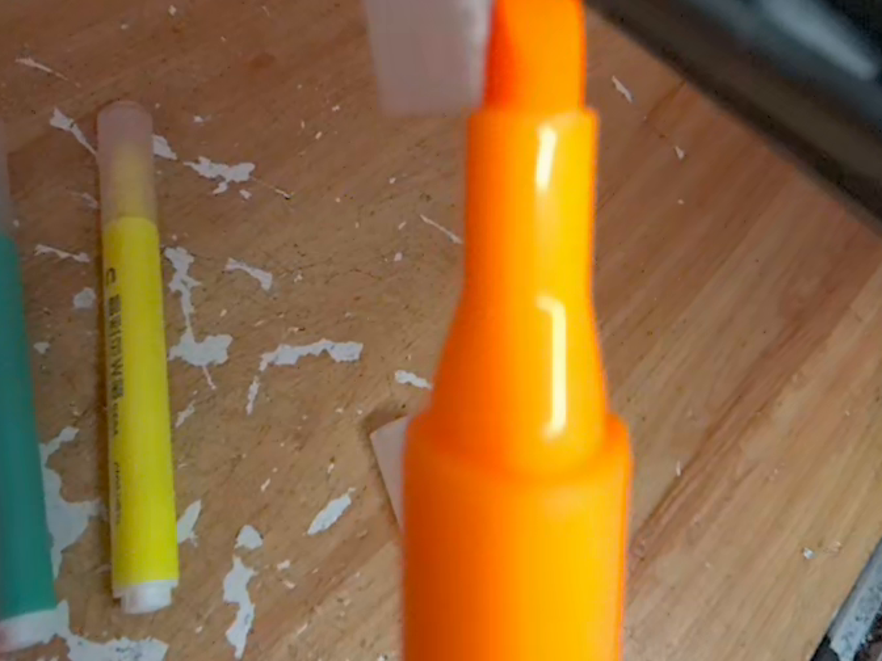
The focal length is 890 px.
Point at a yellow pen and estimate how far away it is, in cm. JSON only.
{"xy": [124, 130], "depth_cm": 26.3}
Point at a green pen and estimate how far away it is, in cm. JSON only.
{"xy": [19, 594], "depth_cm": 20.9}
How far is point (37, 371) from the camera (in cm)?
23.9
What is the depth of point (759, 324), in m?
0.34
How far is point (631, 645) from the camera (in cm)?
27.1
